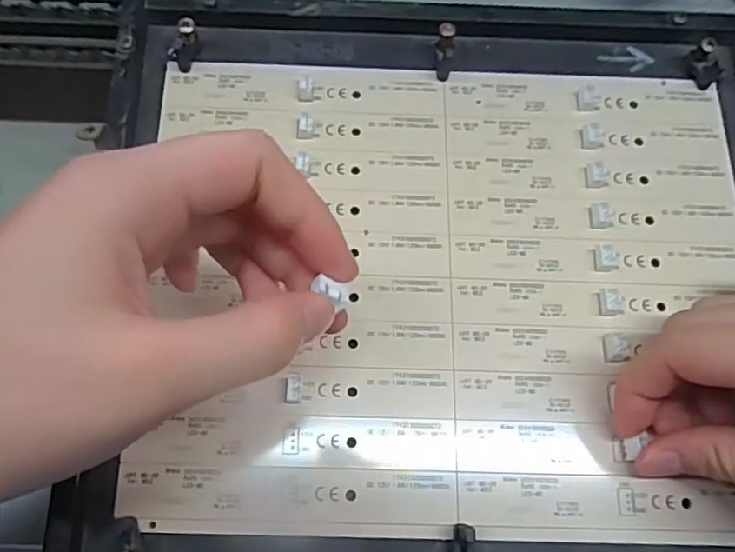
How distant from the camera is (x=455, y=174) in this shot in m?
0.269

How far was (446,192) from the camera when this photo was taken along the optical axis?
0.265 metres

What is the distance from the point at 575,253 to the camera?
25.9 centimetres

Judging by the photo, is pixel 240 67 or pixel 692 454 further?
pixel 240 67

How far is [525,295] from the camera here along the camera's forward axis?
0.820 feet

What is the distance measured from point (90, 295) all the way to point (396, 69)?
0.207 m

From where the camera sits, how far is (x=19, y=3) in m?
0.290

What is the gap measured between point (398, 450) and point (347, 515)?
32 mm

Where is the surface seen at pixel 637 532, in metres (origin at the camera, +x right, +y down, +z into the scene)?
(0.103, 0.099, 0.217)

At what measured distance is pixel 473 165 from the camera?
27.1 centimetres

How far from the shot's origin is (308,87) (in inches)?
10.77

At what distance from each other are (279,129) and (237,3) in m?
0.065

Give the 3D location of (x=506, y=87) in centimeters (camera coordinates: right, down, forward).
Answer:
(6.5, -8.7, 28.8)

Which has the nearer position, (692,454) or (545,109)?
(692,454)

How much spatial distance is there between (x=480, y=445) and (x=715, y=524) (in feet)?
0.310

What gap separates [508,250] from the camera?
257mm

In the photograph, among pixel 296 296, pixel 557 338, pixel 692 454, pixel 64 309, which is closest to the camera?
pixel 64 309

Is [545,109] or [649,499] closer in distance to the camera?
[649,499]

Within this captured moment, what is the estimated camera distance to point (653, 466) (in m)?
0.215

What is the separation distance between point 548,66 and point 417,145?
0.080 meters

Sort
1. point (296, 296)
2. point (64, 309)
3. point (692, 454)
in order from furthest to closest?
point (692, 454), point (296, 296), point (64, 309)

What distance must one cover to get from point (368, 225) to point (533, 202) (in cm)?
7.4

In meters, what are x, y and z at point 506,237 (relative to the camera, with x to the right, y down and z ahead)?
(0.060, -0.015, 0.259)
